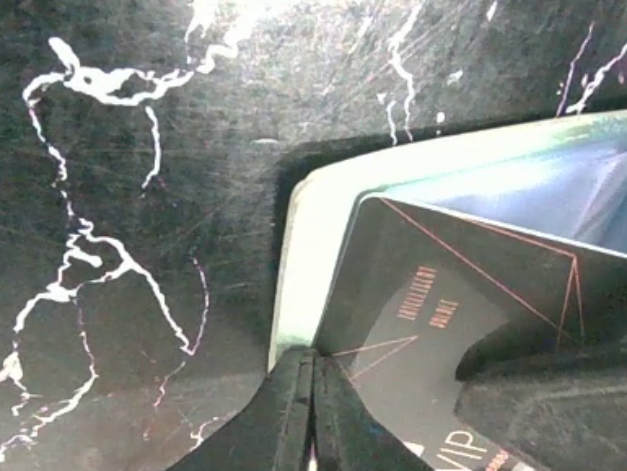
Operator: From the camera, how far is the point at (580, 233)?
Robot: Approximately 15.0 cm
Operator: From the camera, how far is the point at (7, 66)?
Robot: Approximately 8.5 cm
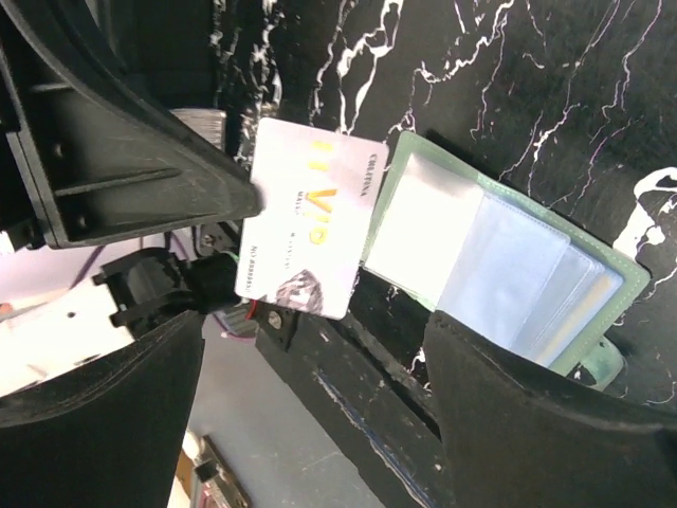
Operator: From the camera, how far is the point at (108, 295)?
Robot: Approximately 41.2 cm
Operator: From the camera, how far is the point at (91, 229)?
Robot: Approximately 19.0 cm
